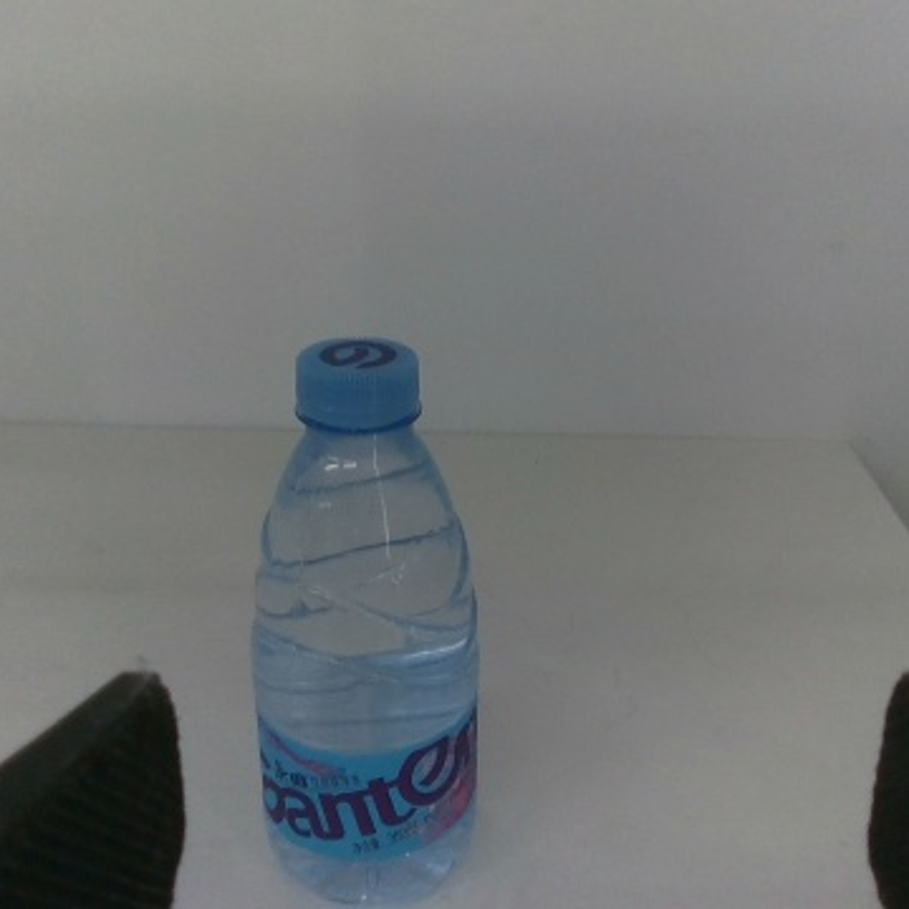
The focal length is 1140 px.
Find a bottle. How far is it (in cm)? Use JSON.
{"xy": [364, 652], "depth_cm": 31.4}
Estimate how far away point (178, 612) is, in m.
0.486
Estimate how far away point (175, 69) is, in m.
0.577
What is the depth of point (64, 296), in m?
0.632
